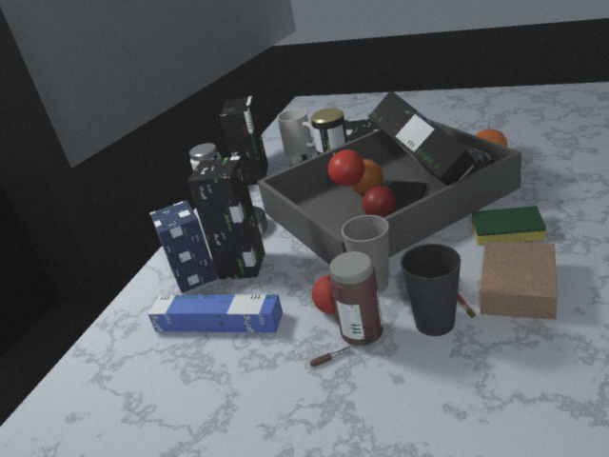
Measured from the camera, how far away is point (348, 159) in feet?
3.520

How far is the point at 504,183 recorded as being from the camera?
42.09 inches

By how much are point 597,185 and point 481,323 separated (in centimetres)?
42.9

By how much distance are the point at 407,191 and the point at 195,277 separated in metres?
0.442

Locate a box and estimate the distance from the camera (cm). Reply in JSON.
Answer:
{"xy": [519, 280], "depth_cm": 82.0}

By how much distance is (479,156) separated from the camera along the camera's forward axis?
1.063m

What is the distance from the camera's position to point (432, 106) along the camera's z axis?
1.500m

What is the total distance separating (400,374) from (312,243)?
32.9 centimetres

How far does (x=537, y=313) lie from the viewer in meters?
0.804

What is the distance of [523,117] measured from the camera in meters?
1.349

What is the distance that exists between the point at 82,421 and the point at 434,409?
476 millimetres

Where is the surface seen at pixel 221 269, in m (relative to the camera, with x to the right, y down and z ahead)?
(-0.145, 0.072, 1.009)

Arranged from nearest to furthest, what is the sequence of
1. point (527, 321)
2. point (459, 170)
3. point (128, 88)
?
1. point (527, 321)
2. point (459, 170)
3. point (128, 88)

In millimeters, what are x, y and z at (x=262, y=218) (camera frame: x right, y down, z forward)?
(-81, -19, 1110)

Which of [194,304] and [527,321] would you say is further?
[194,304]

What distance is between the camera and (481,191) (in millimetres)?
1045

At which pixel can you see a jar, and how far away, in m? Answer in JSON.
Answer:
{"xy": [356, 298], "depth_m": 0.771}

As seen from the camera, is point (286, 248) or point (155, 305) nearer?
point (155, 305)

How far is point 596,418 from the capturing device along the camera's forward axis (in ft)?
2.176
